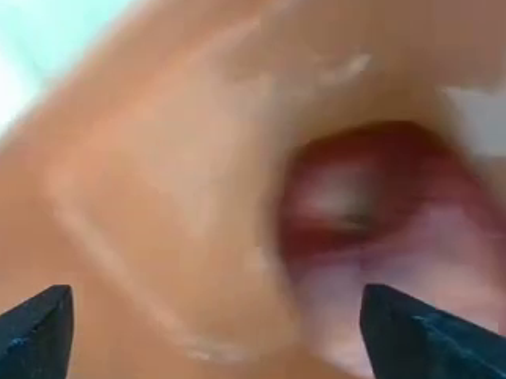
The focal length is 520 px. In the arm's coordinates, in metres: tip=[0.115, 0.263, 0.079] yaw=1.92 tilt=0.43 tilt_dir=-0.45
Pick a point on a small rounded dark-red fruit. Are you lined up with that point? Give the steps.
Small rounded dark-red fruit: at (390, 236)
Spot straight below the gripper: (294, 137)
Error right in the image ≈ 0.032 m
Error up in the image ≈ -0.003 m
Image right, in the arm's axes = (cos(yaw), sin(yaw)) = (cos(1.92), sin(1.92)) = (-0.342, 0.940)
Image up, in the arm's axes = (-sin(yaw), cos(yaw)) = (-0.940, -0.342)
Move = error right × image right + error up × image up = 0.032 × (-0.342, 0.940) + (-0.003) × (-0.940, -0.342) = (-0.008, 0.031) m
New position = tip + move = (0.115, 0.263) + (-0.008, 0.031) = (0.107, 0.294) m
Length of the move = √((-0.008)² + 0.031²) = 0.032 m
Lined up (within 0.02 m)? 0.032 ≥ 0.02, so no
